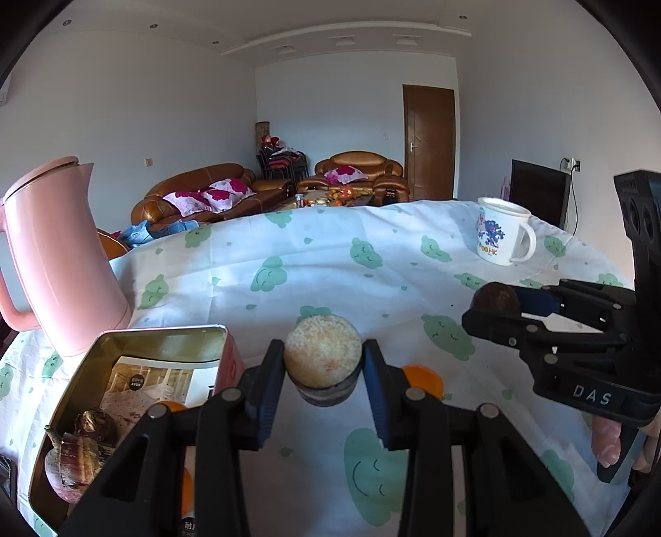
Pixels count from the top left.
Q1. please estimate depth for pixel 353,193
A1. Approximately 2.03 m.

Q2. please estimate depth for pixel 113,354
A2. Approximately 0.18 m.

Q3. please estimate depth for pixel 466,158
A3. Approximately 3.21 m.

